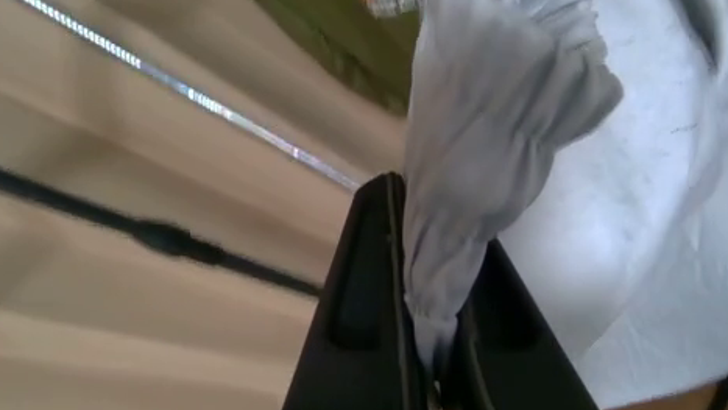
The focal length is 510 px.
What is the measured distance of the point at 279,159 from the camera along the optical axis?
0.782 metres

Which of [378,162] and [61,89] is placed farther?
[378,162]

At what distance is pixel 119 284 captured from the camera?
0.726 metres

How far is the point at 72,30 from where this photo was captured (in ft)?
1.829

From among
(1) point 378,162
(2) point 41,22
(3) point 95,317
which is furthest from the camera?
(1) point 378,162

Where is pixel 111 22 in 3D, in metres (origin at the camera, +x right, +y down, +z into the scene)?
(-0.283, -0.205, 0.578)

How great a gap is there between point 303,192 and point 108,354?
1.274 ft

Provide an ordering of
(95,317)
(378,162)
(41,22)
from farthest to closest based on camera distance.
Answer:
1. (378,162)
2. (95,317)
3. (41,22)

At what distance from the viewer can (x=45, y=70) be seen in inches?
22.15

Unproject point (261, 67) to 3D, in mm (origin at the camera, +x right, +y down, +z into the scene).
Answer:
(-143, -192, 719)

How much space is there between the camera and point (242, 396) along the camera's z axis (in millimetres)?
997

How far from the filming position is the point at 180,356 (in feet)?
2.778

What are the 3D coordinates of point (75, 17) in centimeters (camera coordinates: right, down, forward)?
(-31.1, -20.3, 55.6)

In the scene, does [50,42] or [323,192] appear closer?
[50,42]

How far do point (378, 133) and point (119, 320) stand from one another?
51.6 centimetres

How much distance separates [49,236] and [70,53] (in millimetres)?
228

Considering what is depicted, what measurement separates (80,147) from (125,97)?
8.3cm

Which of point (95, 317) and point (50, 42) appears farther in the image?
point (95, 317)

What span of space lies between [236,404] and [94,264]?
456 millimetres

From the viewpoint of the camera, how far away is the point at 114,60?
0.593 metres

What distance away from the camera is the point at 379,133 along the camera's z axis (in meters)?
0.911

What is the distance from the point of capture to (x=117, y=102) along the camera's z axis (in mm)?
618

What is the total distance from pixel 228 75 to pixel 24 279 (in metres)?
0.371
